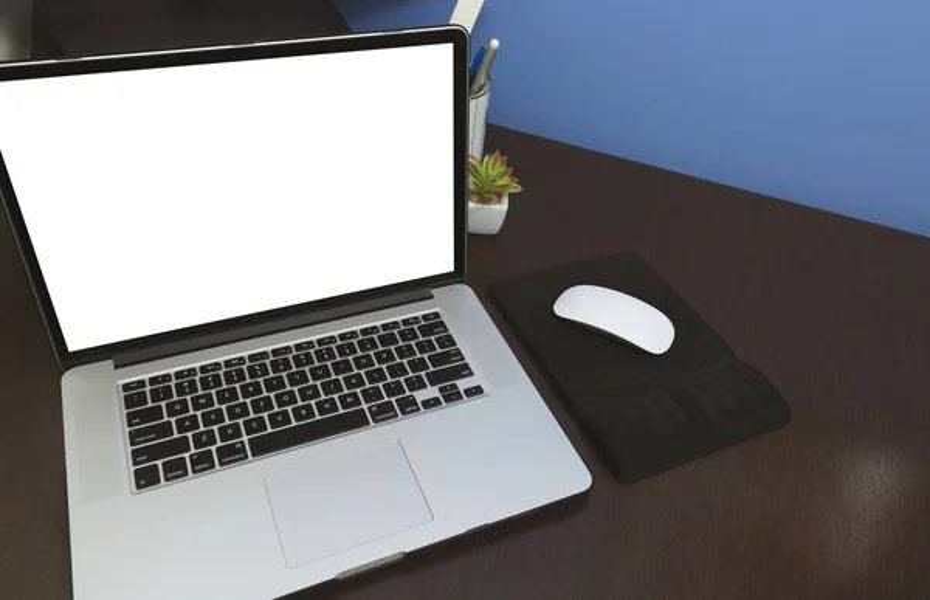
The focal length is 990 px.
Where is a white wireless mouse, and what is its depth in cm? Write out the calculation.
Position in the image: (617, 317)
Opposite edges: (558, 296), (673, 337)
Span in the image = √((673 − 558)² + (337 − 296)²) = 122 px
Actual span ≈ 10.6 cm
Distance from the camera = focal length × actual span ÷ span in the image = 990 × 10.6 ÷ 122 = 86.0 cm
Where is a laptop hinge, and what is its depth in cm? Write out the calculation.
Position in the image: (265, 329)
Opposite edges: (113, 363), (430, 292)
Span in the image = √((430 − 113)² + (363 − 292)²) = 325 px
Actual span ≈ 26.0 cm
Distance from the camera = focal length × actual span ÷ span in the image = 990 × 26.0 ÷ 325 = 79.2 cm
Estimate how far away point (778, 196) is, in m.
1.100
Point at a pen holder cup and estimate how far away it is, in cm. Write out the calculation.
Position in the image: (478, 118)
Opposite edges: (473, 155), (489, 79)
Span in the image = √((489 − 473)² + (155 − 79)²) = 78 px
Actual span ≈ 7.7 cm
Distance from the camera = focal length × actual span ÷ span in the image = 990 × 7.7 ÷ 78 = 97.7 cm
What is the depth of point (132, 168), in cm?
72.7
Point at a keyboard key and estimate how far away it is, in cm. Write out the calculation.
Position in the image: (307, 433)
Opposite edges: (250, 448), (366, 416)
Span in the image = √((366 − 250)² + (448 − 416)²) = 120 px
Actual span ≈ 9.2 cm
Distance from the camera = focal length × actual span ÷ span in the image = 990 × 9.2 ÷ 120 = 75.9 cm
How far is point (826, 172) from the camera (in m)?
1.056
